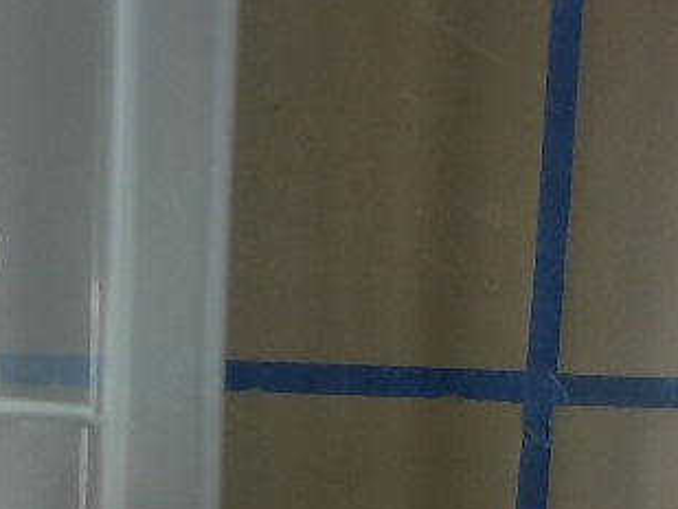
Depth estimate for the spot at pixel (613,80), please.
32.0 cm

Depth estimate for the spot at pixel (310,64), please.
31.2 cm

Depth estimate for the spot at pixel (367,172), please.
31.6 cm

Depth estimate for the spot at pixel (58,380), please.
30.7 cm

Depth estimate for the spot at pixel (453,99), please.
31.6 cm

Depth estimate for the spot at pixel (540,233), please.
32.1 cm

